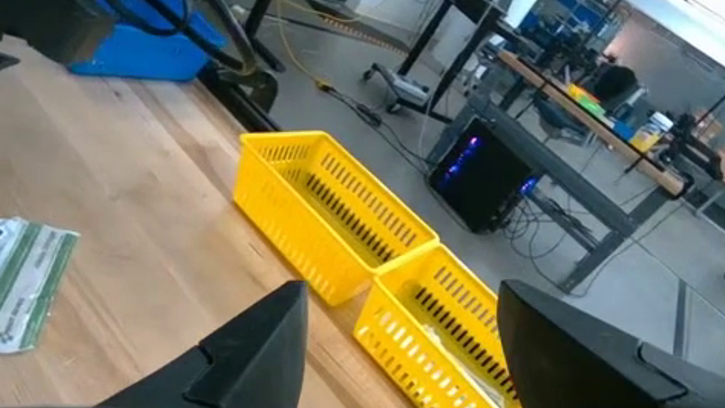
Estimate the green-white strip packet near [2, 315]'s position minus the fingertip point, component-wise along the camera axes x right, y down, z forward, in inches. (-7.4, 1.2, 5.2)
